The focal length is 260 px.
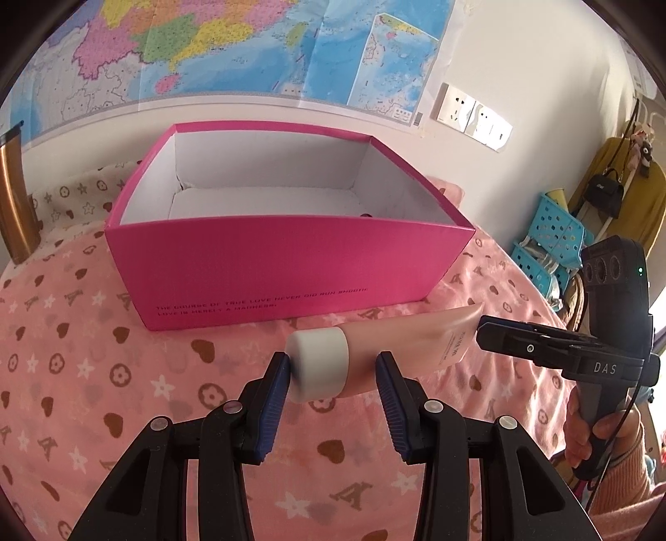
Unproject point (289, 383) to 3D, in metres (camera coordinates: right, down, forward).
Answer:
(-0.021, 0.044, 0.117)

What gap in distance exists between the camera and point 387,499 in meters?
0.131

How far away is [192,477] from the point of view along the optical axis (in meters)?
0.113

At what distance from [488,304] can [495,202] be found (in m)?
0.467

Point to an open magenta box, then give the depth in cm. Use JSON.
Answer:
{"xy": [287, 257], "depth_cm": 16.6}

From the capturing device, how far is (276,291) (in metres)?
0.189

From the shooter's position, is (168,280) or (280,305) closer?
(168,280)

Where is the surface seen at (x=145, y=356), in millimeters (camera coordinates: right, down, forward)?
(-148, 50, 157)

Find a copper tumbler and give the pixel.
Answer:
(13,199)

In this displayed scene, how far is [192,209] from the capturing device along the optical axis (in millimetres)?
283

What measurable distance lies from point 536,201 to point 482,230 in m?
0.454

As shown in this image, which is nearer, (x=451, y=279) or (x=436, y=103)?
(x=451, y=279)

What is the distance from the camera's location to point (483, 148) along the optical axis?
17.76 inches

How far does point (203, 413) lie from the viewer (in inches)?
5.75

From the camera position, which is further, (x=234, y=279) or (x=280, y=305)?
(x=280, y=305)

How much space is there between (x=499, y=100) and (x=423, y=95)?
225 millimetres

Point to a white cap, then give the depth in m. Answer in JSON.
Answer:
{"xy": [321, 362], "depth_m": 0.110}

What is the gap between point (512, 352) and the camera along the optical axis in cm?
13.7

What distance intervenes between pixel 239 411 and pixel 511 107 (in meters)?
0.719

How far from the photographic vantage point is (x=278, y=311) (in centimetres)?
20.9
